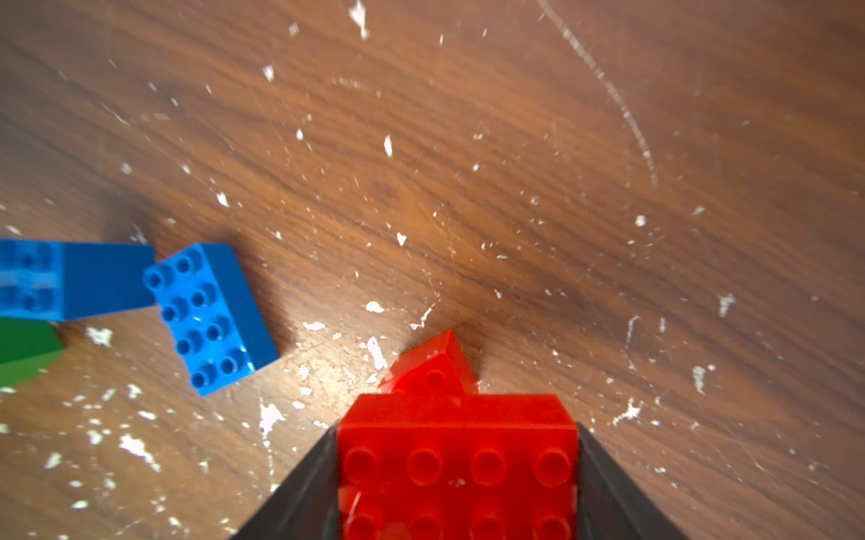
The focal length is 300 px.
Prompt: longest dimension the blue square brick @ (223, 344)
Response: 6.2 cm

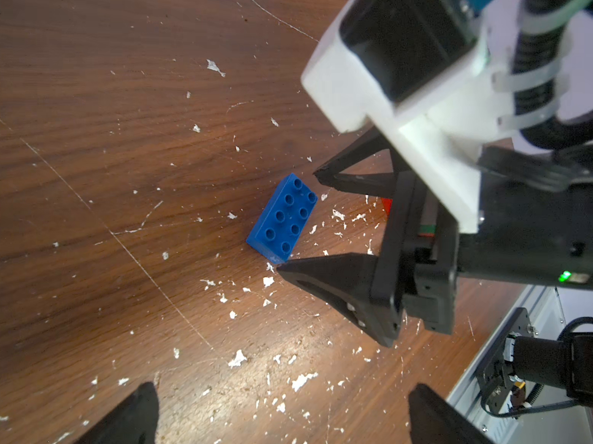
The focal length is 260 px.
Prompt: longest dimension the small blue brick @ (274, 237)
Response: 6.5 cm

